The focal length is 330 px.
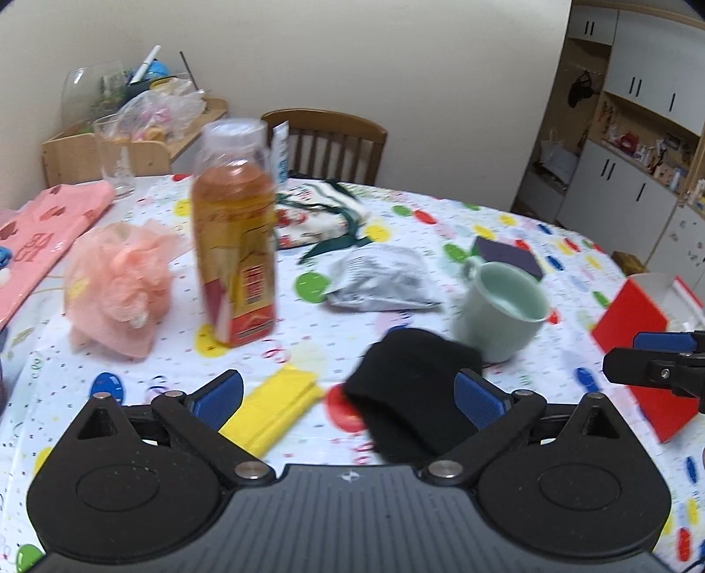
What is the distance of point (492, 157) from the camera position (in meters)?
1.20

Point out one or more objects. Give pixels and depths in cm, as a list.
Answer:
- black cloth [414, 387]: 24.0 cm
- bottle [235, 234]: 20.8 cm
- counter [506, 220]: 59.1 cm

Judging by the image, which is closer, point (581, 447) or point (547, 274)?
point (581, 447)

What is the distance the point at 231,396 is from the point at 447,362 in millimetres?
192

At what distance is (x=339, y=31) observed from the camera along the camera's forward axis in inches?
32.75

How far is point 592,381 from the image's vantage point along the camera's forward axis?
0.983 feet

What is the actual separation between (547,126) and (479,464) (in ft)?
10.84

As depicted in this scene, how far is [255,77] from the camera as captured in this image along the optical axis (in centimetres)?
89.9

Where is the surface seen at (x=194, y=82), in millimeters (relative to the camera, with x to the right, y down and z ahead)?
(-493, -668, 803)

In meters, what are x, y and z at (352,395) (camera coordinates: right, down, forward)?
(0.002, 0.078, 0.244)

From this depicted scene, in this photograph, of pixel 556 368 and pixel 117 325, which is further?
pixel 556 368

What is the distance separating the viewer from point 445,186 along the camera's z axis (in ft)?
4.15

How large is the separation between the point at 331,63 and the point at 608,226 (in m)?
2.10

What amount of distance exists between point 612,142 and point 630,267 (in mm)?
1190

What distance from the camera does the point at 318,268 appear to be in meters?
0.38

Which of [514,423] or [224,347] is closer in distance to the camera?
[514,423]

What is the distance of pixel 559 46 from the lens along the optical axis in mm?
853

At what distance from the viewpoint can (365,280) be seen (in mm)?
326
